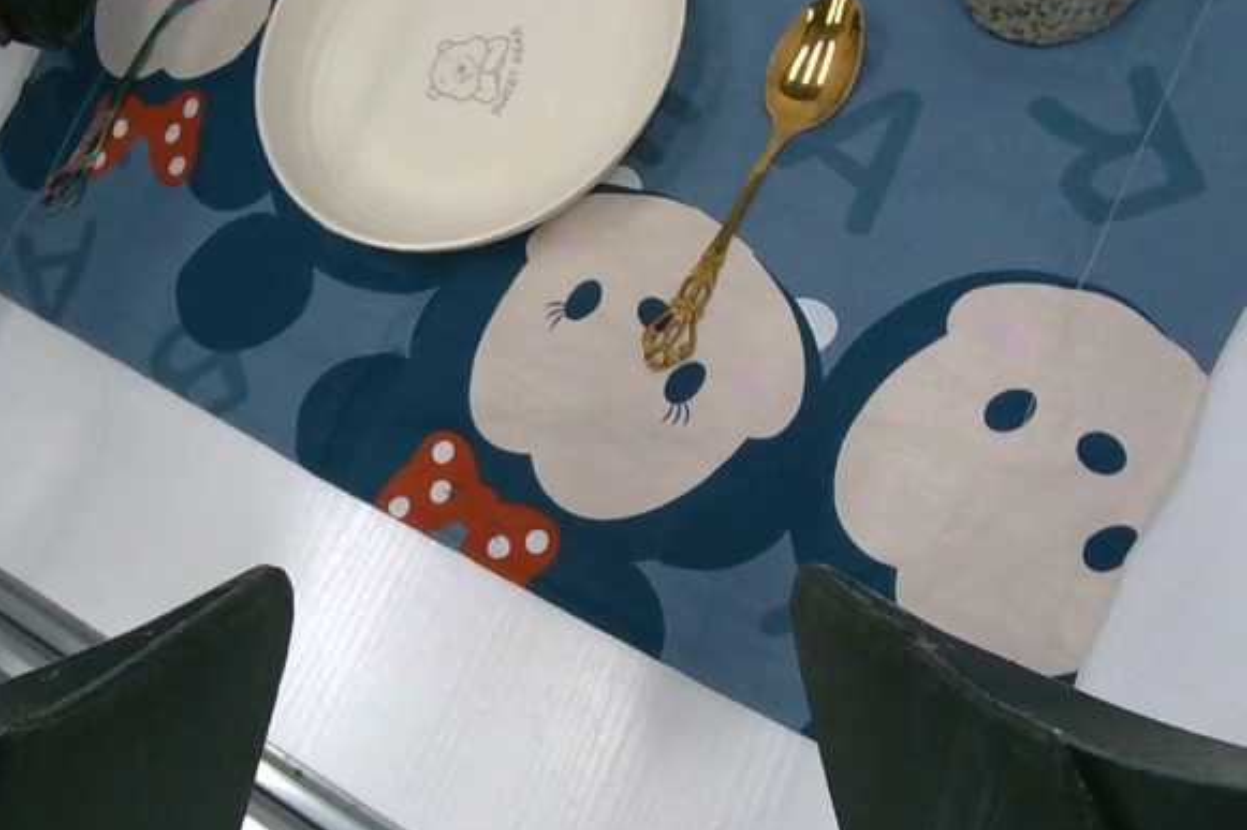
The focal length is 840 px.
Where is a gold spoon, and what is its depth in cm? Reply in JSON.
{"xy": [810, 80], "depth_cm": 32.8}
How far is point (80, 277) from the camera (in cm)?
42.8
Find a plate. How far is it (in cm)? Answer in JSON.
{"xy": [453, 91], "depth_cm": 38.6}
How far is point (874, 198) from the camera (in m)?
0.327
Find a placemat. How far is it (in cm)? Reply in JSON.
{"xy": [973, 316], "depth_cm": 30.8}
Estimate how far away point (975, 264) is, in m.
0.312
